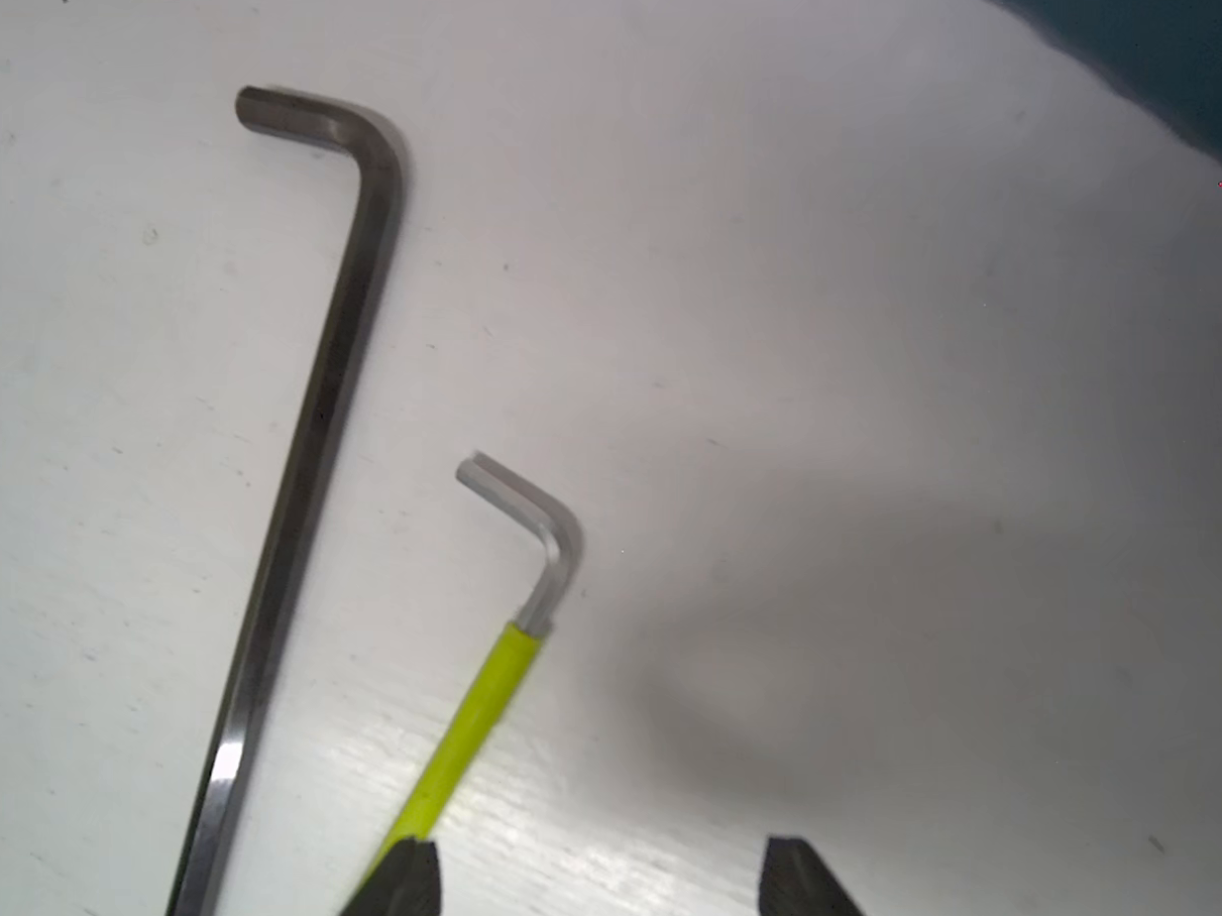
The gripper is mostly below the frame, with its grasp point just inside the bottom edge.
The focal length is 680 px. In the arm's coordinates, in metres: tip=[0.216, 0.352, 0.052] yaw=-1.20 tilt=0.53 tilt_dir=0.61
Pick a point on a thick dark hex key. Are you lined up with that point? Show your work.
Thick dark hex key: pixel (276, 112)
Spot straight below the gripper: (619, 762)
Offset right in the picture ≈ -0.077 m
Offset up in the picture ≈ 0.131 m
Picture right, in the arm's axes = (cos(yaw), sin(yaw)) = (cos(-1.20), sin(-1.20)) = (0.362, -0.932)
Picture up, in the arm's axes = (-sin(yaw), cos(yaw)) = (0.932, 0.362)
Move = offset right · picture right + offset up · picture up = -0.077 · (0.362, -0.932) + 0.131 · (0.932, 0.362) = (0.094, 0.119) m
Goal = tip + move = (0.216, 0.352) + (0.094, 0.119) = (0.310, 0.471) m
Distance to move = √(0.094² + 0.119²) = 0.152 m
Lined up (within 0.02 m)? 0.152 ≥ 0.02, so no
